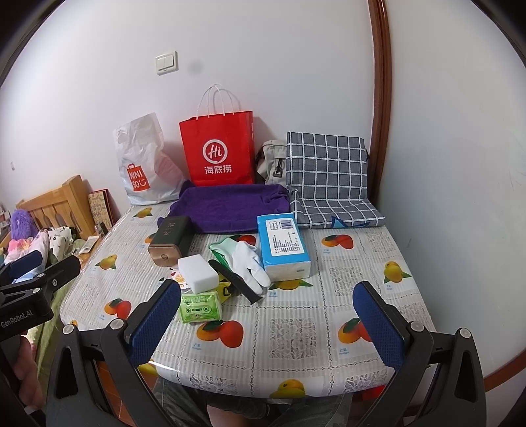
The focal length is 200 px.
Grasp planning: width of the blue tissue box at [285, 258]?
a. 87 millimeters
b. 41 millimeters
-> a. 87 millimeters
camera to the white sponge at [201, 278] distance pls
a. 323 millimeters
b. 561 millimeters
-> a. 323 millimeters
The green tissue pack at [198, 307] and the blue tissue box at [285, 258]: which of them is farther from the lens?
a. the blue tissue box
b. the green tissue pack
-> a. the blue tissue box
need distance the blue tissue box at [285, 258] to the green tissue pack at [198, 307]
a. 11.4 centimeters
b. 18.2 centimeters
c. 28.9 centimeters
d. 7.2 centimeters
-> b. 18.2 centimeters
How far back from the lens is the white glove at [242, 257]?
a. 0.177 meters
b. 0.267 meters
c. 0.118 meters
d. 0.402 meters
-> d. 0.402 meters
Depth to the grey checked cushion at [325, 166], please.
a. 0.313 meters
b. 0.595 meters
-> b. 0.595 meters
